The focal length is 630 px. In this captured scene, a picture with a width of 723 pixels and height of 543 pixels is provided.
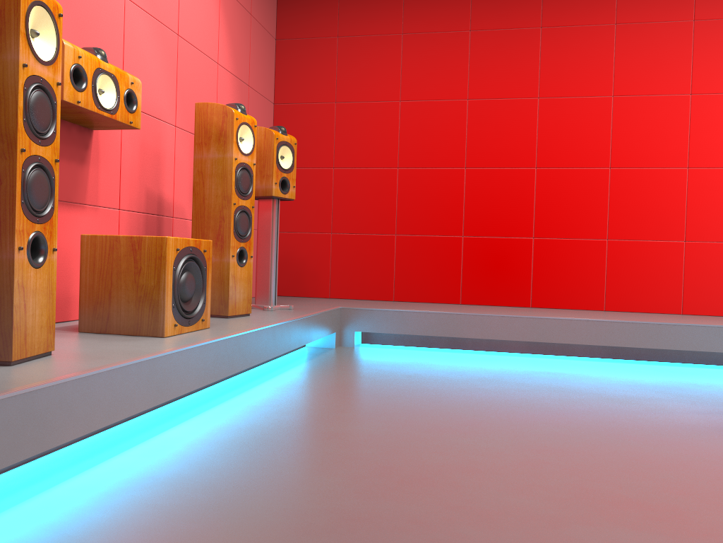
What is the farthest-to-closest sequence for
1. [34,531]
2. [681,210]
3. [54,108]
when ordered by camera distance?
[681,210]
[54,108]
[34,531]

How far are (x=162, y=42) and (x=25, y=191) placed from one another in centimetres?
195

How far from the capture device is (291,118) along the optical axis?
4.87 metres

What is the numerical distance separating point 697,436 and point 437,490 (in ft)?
3.58

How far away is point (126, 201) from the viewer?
3010mm

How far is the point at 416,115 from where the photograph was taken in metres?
4.66

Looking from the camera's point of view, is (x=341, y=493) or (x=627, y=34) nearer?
(x=341, y=493)

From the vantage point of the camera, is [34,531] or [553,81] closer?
[34,531]

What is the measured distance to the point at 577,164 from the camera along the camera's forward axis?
174 inches

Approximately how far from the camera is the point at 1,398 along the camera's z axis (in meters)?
1.26

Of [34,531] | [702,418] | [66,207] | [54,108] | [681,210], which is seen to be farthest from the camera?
[681,210]

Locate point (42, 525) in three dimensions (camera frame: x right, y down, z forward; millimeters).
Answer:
(-634, 504, 1242)

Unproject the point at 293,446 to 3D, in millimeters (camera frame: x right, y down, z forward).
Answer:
(-198, 509, 1822)

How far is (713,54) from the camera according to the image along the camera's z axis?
13.9 ft

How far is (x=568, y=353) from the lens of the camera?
12.7ft

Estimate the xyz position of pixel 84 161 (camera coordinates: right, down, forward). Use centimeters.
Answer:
(-120, -47, 270)

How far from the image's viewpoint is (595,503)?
1.46 m

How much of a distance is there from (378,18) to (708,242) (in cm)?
285

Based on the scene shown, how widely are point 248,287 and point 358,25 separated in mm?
2582

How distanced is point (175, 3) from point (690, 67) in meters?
3.36

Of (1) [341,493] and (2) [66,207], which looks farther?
(2) [66,207]

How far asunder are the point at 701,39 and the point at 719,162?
84 cm

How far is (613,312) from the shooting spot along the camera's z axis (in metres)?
4.33
